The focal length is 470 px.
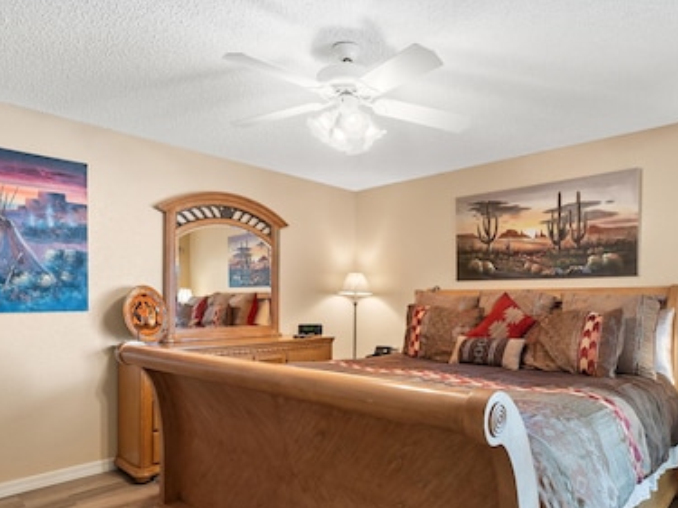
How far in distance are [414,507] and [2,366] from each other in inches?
112

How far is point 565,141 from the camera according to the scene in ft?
11.0

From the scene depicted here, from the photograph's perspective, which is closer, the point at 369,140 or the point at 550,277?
the point at 369,140

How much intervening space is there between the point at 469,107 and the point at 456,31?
32.5 inches

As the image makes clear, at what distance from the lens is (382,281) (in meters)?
4.79

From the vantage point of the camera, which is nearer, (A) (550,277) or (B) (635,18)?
(B) (635,18)

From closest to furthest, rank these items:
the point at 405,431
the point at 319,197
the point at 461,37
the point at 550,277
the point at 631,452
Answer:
1. the point at 405,431
2. the point at 631,452
3. the point at 461,37
4. the point at 550,277
5. the point at 319,197

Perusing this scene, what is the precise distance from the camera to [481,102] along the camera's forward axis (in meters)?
2.79

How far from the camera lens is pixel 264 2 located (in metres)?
2.02

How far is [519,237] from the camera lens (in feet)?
11.9

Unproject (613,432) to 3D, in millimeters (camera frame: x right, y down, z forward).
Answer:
(1065, 691, 1614)

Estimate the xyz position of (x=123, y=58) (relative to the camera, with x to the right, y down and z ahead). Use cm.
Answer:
(-103, -95, 258)

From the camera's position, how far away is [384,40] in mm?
2211

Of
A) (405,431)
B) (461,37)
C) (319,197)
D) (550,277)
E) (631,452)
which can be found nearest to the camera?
(405,431)

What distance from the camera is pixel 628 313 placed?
103 inches

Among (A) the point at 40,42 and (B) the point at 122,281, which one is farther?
(B) the point at 122,281

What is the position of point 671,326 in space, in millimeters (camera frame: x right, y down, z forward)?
(2078, 447, 2614)

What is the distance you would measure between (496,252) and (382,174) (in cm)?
135

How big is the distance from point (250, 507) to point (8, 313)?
212cm

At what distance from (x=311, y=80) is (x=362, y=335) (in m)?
3.04

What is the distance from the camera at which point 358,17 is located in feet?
6.74

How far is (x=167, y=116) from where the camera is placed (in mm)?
3299

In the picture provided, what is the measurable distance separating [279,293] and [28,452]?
6.97 ft
